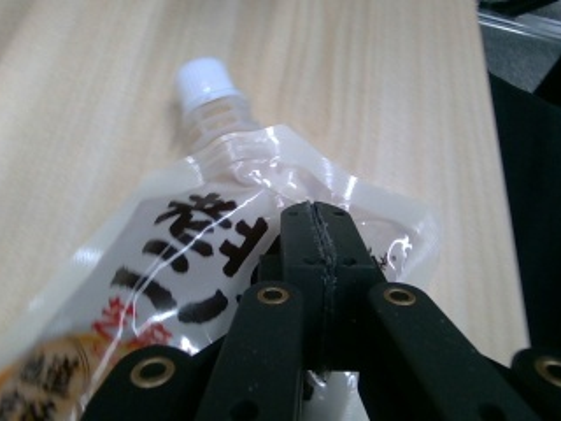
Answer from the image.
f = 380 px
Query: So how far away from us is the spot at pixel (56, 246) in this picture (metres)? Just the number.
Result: 0.108
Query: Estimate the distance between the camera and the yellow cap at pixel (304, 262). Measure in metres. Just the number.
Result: Yellow cap not found
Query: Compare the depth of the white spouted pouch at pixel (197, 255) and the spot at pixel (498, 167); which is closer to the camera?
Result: white spouted pouch at pixel (197, 255)
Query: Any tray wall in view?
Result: Nope
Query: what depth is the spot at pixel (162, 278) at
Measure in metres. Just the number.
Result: 0.092
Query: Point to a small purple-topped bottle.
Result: Not in this picture
